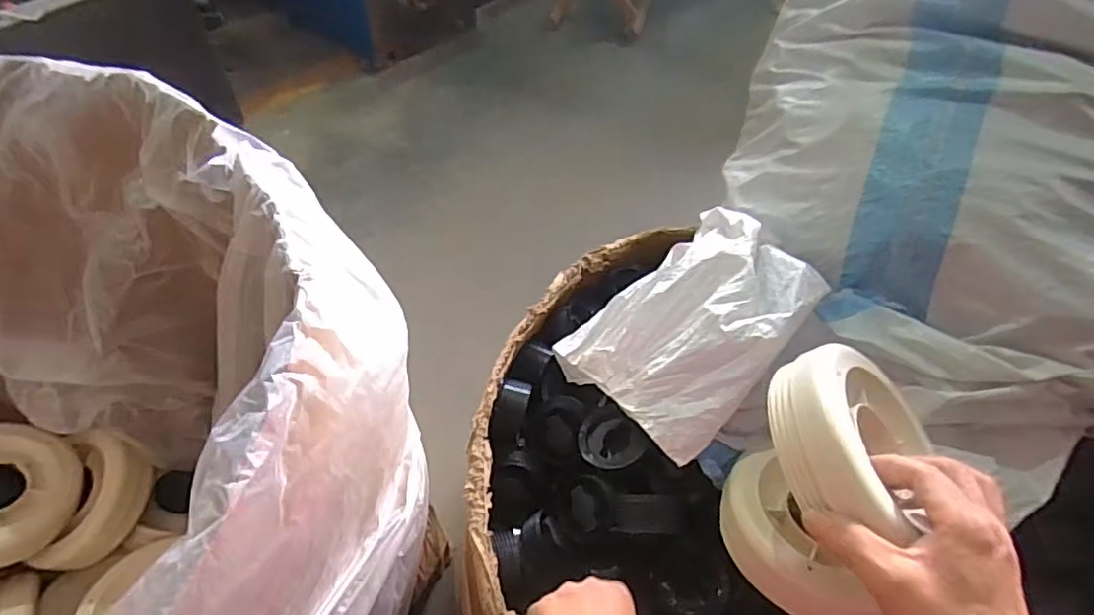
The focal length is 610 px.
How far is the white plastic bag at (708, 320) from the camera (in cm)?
57.7
